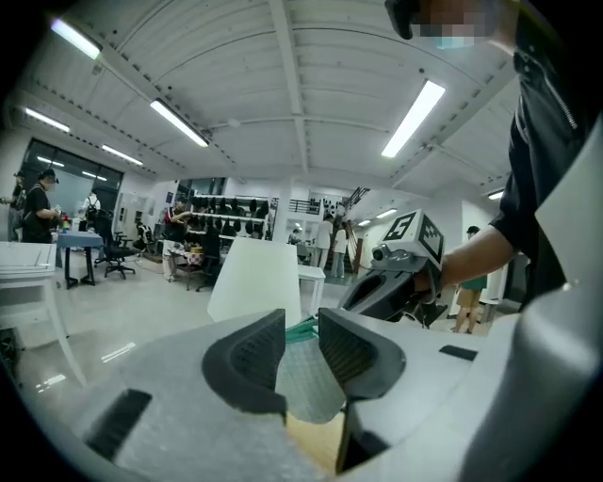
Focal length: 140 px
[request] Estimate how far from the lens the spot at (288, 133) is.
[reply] 2.15 meters.
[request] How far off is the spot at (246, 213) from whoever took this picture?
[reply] 2.89 meters.
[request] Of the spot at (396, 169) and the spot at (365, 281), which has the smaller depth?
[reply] The spot at (365, 281).
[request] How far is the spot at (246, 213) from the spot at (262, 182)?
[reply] 2.56 meters.
